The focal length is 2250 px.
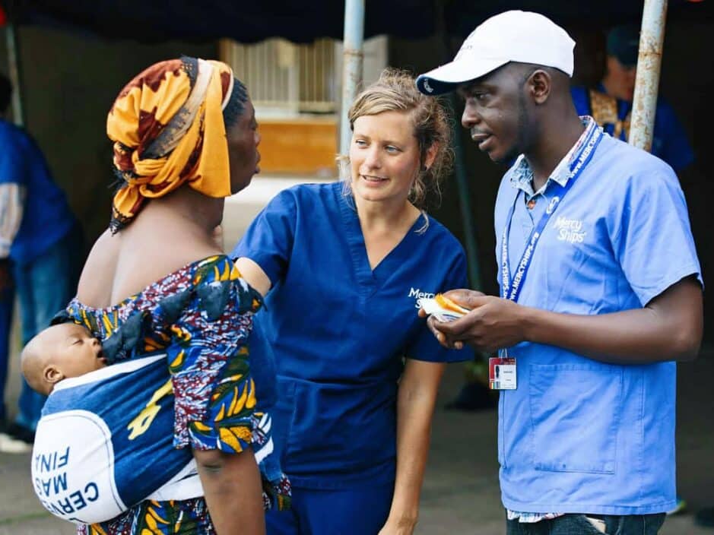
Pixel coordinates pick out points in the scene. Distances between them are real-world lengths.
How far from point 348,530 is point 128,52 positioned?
12714 millimetres

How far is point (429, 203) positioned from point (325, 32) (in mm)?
7574

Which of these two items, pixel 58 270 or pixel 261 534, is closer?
pixel 261 534

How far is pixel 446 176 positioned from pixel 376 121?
0.63m

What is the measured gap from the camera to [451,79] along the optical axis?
4.58m

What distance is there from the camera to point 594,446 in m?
4.44

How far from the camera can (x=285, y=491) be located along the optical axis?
177 inches

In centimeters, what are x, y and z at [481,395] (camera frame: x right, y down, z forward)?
(76, 78, 1379)

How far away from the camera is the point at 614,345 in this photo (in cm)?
431

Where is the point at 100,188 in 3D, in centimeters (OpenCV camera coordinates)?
(-204, -63, 1796)

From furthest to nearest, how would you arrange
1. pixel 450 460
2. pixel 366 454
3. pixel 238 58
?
pixel 238 58
pixel 450 460
pixel 366 454

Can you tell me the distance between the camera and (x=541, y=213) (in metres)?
4.64

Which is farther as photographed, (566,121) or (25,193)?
(25,193)

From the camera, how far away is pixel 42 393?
451 centimetres

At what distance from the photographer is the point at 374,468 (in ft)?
17.9

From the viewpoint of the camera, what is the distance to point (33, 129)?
56.5ft

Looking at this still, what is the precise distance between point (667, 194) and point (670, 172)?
13cm

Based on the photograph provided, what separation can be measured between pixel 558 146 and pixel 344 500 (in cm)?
120

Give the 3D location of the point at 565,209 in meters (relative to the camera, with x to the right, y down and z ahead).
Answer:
(0.42, -0.12, 4.52)

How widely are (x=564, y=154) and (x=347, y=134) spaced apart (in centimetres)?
229

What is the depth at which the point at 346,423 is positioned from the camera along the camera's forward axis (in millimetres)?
5367

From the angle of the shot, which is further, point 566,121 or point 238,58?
point 238,58

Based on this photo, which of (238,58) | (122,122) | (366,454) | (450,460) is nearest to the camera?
(122,122)
